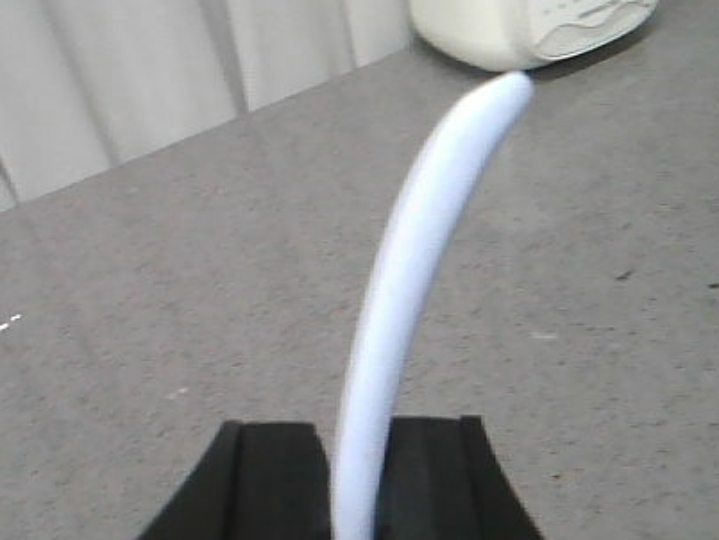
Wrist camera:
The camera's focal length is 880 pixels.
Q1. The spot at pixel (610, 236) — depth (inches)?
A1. 24.3 in

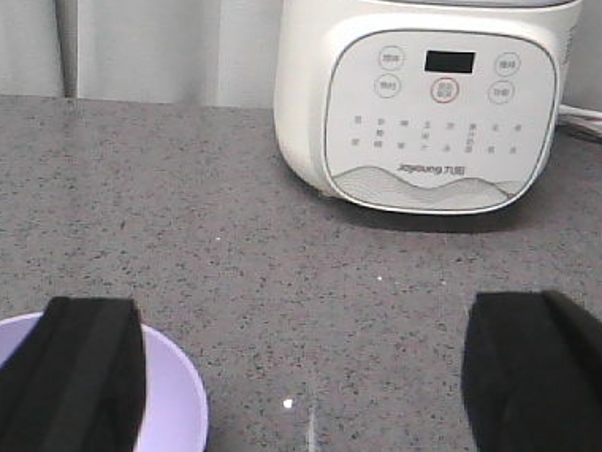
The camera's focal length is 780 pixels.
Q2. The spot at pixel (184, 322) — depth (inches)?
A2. 18.3 in

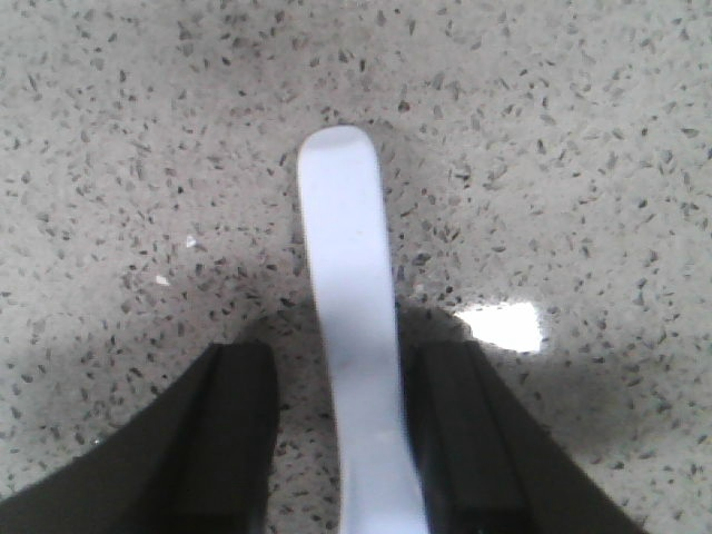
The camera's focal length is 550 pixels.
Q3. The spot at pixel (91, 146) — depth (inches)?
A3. 5.1 in

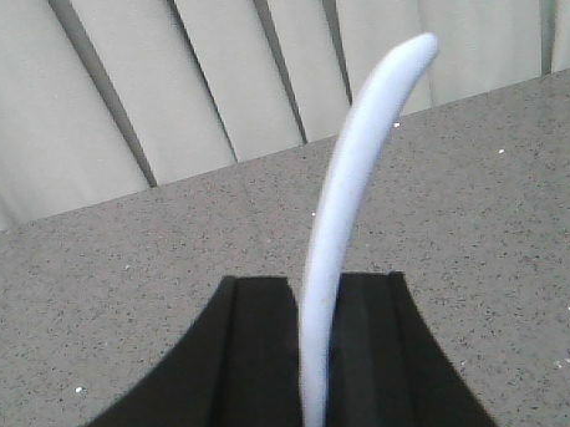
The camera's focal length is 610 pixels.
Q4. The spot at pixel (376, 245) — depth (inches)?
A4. 21.8 in

